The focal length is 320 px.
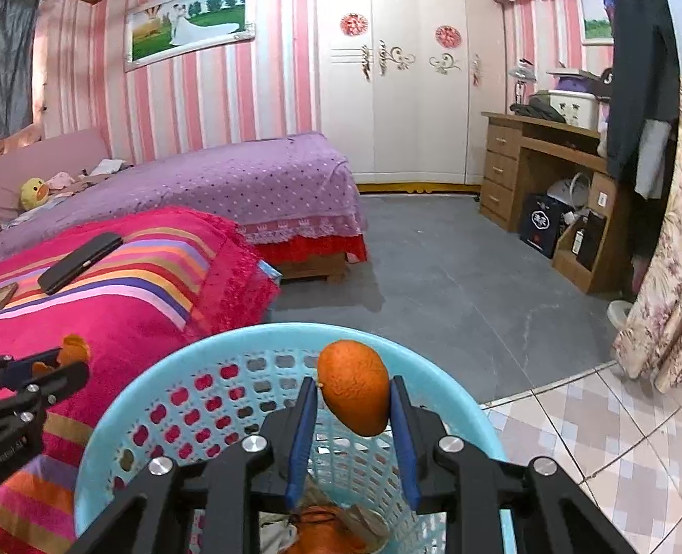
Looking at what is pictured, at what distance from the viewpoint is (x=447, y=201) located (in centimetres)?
233.0

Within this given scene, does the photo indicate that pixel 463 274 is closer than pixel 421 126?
Yes

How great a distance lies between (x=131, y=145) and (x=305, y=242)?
106.63 inches

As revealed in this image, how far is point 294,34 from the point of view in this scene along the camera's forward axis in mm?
2261

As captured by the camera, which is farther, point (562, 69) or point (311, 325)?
point (562, 69)

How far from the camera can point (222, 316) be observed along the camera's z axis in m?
0.411

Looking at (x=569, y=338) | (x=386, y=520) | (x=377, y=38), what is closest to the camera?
(x=386, y=520)

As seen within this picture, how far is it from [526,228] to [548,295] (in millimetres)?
635

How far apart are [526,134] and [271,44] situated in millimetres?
2292

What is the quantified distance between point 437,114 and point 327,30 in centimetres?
108.8

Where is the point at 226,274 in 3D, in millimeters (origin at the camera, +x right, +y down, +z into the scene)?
(-174, -6, 459)

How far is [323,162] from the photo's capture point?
103.5 centimetres

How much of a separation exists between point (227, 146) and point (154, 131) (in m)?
1.126

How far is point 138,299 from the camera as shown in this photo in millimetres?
289

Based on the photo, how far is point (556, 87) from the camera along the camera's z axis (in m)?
1.393

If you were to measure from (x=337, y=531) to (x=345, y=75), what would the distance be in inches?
98.39

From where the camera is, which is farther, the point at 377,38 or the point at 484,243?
the point at 377,38

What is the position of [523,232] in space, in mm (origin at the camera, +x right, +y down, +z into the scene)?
(1079, -283, 1648)

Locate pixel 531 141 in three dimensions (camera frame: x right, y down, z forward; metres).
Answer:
(1.027, -0.767, 1.387)

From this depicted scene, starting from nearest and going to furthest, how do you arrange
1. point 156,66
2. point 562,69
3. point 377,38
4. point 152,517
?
point 152,517, point 562,69, point 377,38, point 156,66

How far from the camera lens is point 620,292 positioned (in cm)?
111.3

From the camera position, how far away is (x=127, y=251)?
0.377m

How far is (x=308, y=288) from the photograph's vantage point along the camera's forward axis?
1.265 meters
